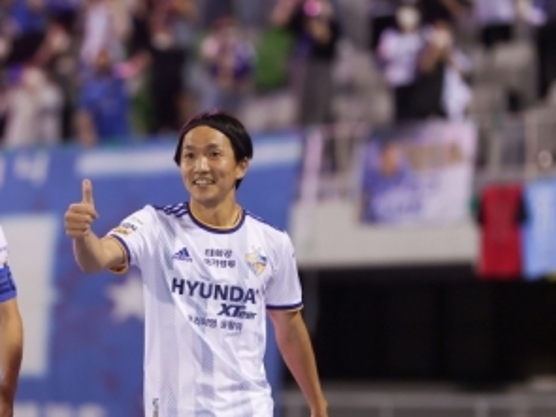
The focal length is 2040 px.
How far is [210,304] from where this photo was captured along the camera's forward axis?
7.95 metres

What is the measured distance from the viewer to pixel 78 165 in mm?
19345

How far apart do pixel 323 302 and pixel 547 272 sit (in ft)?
18.2

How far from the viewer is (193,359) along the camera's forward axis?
312 inches

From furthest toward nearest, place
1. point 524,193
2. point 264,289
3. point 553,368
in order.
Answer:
1. point 553,368
2. point 524,193
3. point 264,289

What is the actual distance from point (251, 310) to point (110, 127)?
506 inches

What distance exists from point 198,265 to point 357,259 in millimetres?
11438

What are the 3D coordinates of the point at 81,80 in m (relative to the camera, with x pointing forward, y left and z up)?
(21.49, 2.07, 1.35)

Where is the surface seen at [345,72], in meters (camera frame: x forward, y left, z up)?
(20.78, -0.69, 1.38)

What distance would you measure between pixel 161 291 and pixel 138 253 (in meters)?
0.18

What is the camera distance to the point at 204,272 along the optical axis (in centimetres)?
796

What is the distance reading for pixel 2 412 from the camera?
8117 mm

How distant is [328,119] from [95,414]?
12.4ft

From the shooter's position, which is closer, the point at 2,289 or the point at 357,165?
the point at 2,289

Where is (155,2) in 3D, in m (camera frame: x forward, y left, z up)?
(21.68, 1.30, 2.18)

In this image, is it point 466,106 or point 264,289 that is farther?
point 466,106

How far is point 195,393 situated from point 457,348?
14.8 m

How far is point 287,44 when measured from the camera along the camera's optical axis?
20.6 metres

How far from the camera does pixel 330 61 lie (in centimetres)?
2020

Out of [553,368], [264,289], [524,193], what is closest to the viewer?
[264,289]

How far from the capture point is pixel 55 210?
19313 millimetres

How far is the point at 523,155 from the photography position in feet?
61.5

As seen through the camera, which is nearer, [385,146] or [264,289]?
[264,289]
